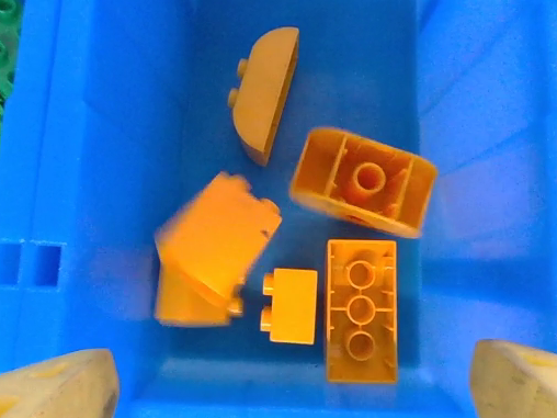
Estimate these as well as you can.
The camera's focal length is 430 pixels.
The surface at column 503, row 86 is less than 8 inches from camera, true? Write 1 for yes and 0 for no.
1
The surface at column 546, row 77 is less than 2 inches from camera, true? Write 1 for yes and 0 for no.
0
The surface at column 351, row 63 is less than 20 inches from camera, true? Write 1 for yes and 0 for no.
1
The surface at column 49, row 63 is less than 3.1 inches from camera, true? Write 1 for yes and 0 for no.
0
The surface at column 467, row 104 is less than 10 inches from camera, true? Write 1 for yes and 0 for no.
1
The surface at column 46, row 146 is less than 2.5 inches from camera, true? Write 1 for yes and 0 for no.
0
